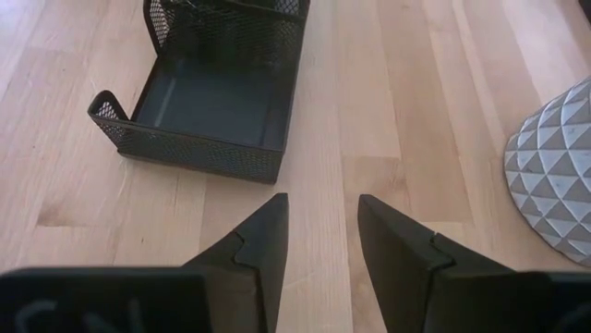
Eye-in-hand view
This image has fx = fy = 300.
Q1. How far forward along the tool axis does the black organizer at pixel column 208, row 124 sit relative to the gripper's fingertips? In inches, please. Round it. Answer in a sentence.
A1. Along the gripper's pointing direction, the black organizer at pixel column 208, row 124 lies ahead of the fingertips by 4 in.

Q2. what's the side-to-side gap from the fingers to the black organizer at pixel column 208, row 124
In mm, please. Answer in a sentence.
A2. The TCP must translate sideways to align with the black organizer at pixel column 208, row 124, by 72 mm left.

